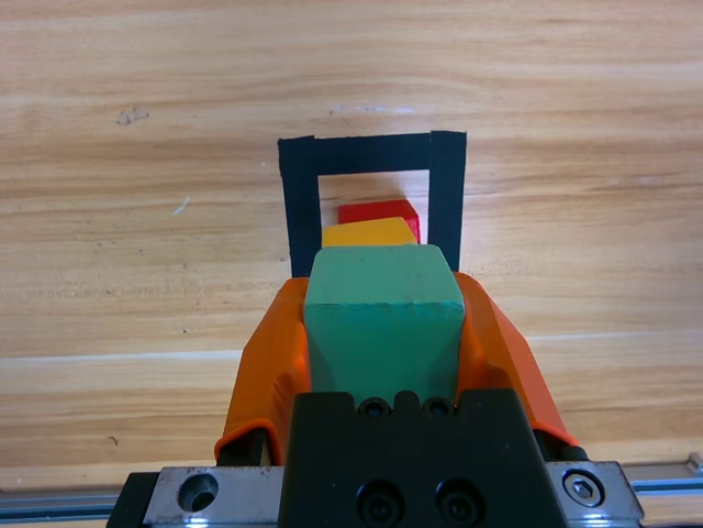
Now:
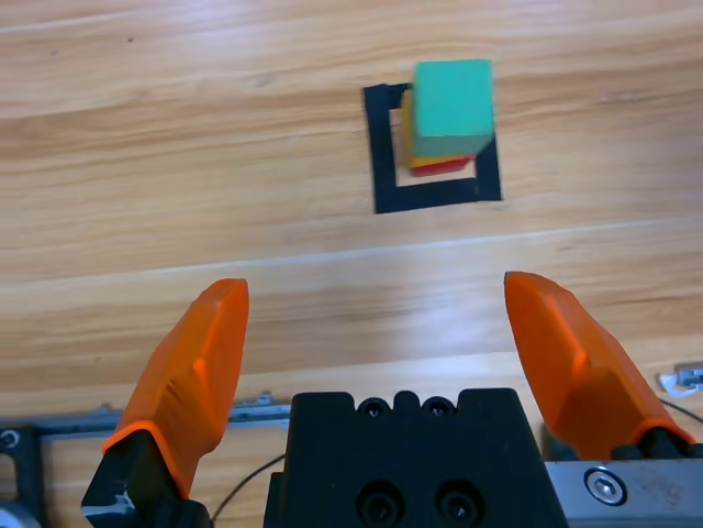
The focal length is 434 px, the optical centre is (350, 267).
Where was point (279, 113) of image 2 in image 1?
[156, 170]
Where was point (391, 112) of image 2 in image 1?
[321, 180]
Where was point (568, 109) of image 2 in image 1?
[564, 193]
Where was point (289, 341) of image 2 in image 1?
[195, 434]
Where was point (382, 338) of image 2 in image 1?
hidden
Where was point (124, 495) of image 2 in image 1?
on the gripper
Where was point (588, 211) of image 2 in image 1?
[557, 319]
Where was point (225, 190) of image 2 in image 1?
[93, 270]
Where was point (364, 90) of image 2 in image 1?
[279, 144]
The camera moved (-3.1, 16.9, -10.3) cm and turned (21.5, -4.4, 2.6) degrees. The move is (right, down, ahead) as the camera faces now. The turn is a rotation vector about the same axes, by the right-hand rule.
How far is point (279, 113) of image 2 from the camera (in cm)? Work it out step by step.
Same point in image 1: (156, 170)
Lens distortion: small
Without the rotation = (156, 170) rotated by (-21.5, 4.4, -2.6) degrees = (196, 343)
Shift in y = 343 - 113 = 230 px
Pixels from centre = 343 - 267 = 76 px
Depth = (focal length · move down - pixels from centre · move ahead) / shift = (434 · 16.9 - 76 · (-10.3)) / 230 = (7334.6 - (-782.8)) / 230 = 8117.4 / 230 = 35.3 cm
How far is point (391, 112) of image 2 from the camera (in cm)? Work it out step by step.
Same point in image 1: (321, 180)
Lens distortion: small
Without the rotation = (321, 180) rotated by (-21.5, 4.4, -2.6) degrees = (355, 345)
Shift in y = 345 - 112 = 233 px
Pixels from centre = 345 - 267 = 78 px
Depth = (focal length · move down - pixels from centre · move ahead) / shift = (434 · 16.9 - 78 · (-10.3)) / 233 = (7334.6 - (-803.4)) / 233 = 8138 / 233 = 34.9 cm
